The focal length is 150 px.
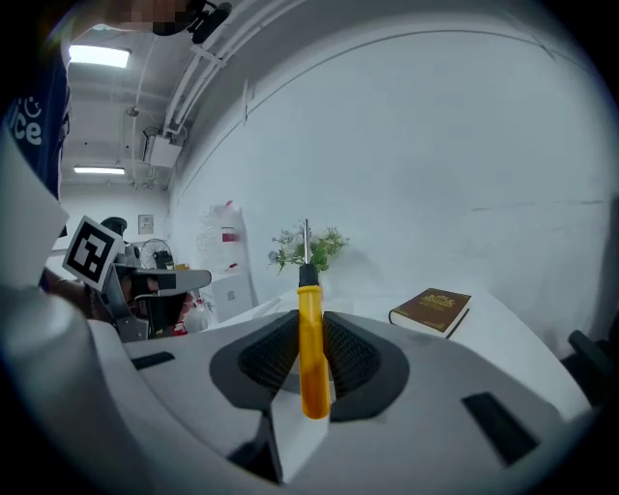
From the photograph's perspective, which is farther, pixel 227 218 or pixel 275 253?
pixel 227 218

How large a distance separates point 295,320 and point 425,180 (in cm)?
63.5

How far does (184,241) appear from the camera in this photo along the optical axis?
2.206m

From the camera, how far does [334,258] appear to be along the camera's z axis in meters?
0.675

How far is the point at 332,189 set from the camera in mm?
655

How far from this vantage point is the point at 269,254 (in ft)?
1.776

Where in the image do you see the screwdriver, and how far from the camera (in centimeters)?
(309,329), 10.0 centimeters

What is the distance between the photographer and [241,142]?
103.3 cm

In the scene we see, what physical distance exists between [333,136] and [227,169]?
41.05 inches

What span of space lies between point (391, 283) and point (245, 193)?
109.4cm

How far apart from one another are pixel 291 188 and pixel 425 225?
2.180 feet

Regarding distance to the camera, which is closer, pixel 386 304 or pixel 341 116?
pixel 386 304

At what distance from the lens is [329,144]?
63.8 centimetres

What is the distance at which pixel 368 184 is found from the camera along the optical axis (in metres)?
0.564

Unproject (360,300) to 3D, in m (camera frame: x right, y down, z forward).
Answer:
(0.210, 0.245, 0.587)

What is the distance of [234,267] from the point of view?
3.262ft

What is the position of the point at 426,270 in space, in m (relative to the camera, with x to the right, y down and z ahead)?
(0.439, 0.104, 0.471)

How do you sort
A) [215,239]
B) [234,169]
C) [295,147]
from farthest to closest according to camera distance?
1. [234,169]
2. [215,239]
3. [295,147]
